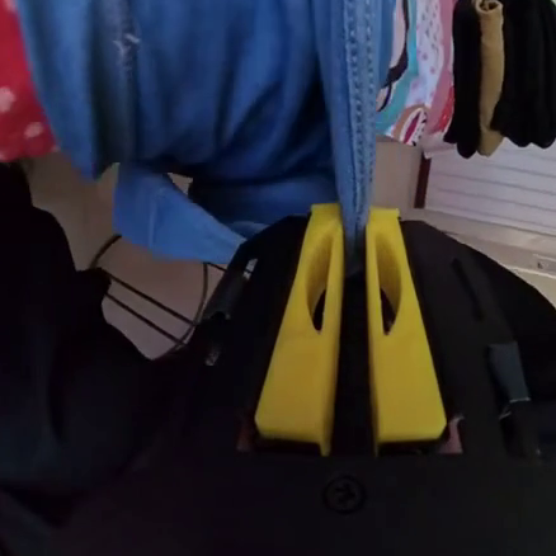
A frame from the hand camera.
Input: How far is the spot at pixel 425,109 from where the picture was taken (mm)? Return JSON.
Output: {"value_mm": 355}
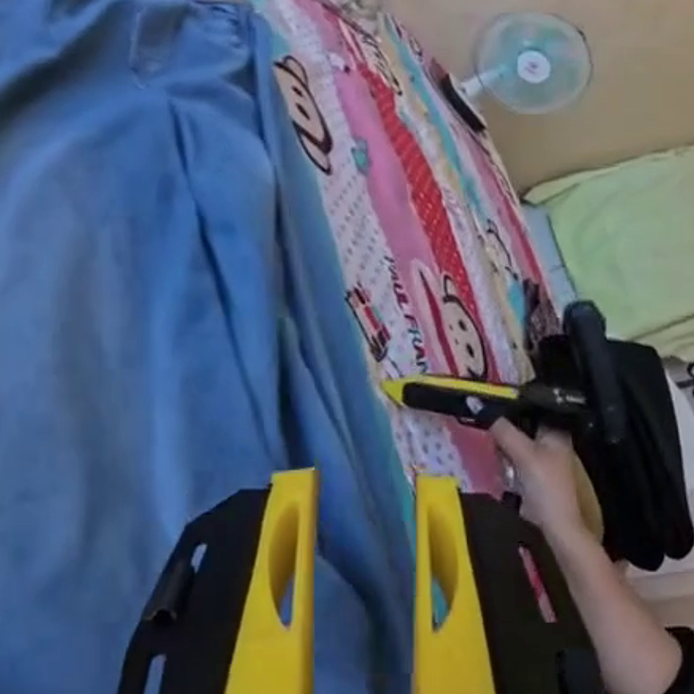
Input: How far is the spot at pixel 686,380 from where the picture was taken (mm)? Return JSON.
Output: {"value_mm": 1789}
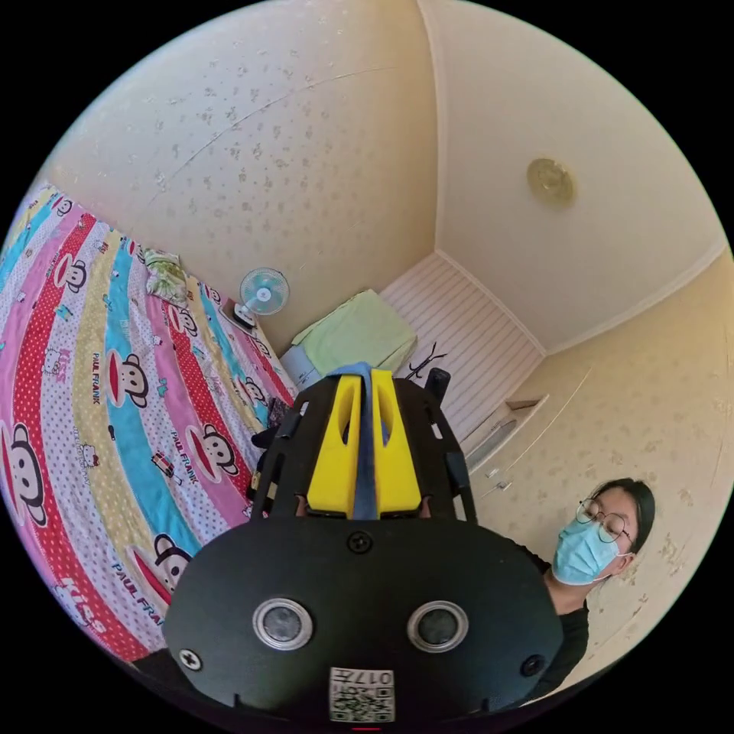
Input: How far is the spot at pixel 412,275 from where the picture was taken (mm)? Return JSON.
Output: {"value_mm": 2575}
